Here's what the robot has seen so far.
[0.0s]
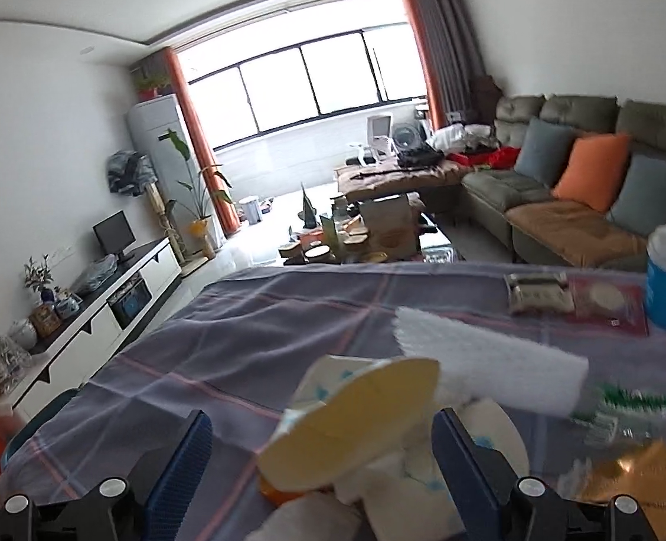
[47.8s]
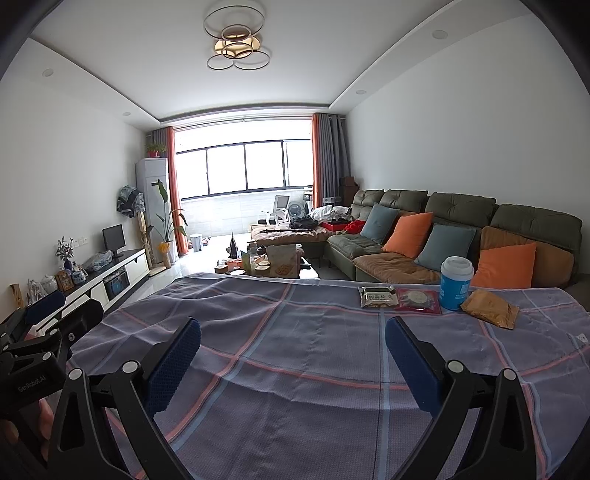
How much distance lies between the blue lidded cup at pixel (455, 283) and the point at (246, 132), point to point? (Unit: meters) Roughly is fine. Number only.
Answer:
4.7
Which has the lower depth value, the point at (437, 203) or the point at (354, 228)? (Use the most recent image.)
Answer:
point at (437, 203)
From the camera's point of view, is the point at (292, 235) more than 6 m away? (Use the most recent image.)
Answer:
No
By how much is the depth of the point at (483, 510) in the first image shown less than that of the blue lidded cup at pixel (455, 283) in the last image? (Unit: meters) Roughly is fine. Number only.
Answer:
0.2
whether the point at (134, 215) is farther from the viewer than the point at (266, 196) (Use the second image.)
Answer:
No
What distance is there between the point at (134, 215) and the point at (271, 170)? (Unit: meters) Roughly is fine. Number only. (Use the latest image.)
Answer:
2.8
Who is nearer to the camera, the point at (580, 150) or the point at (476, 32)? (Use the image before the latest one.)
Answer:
point at (580, 150)
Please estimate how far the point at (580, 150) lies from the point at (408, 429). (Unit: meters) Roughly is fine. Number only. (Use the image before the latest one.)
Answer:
1.9
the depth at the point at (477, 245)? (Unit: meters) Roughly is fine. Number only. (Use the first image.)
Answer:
2.1
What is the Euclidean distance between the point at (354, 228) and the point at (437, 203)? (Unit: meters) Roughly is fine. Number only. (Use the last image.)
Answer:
1.1
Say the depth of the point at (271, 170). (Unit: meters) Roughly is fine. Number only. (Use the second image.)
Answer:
4.4
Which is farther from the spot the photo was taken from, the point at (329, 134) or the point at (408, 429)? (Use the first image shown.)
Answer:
point at (329, 134)
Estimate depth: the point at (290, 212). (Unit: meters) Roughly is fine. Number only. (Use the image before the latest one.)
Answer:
4.2
